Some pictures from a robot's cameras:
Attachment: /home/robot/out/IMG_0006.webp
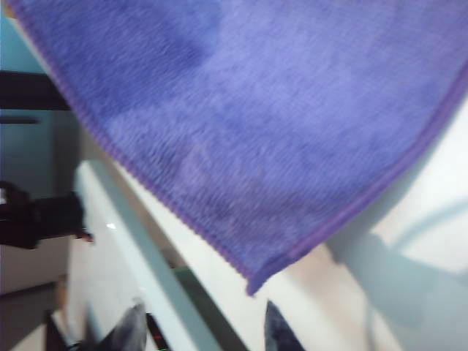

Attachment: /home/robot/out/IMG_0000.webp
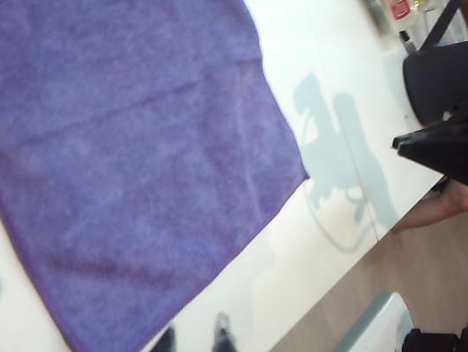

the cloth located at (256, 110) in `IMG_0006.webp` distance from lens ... 6 in.
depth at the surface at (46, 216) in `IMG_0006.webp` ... 19 in.
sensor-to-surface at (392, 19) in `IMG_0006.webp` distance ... 5 in.
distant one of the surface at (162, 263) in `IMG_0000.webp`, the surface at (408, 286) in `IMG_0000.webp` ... The surface at (408, 286) in `IMG_0000.webp`.
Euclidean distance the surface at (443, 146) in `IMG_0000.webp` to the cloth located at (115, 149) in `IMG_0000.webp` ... 10 in.
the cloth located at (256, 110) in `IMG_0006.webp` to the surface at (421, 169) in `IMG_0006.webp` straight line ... 3 in.
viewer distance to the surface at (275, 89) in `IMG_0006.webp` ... 6 in.
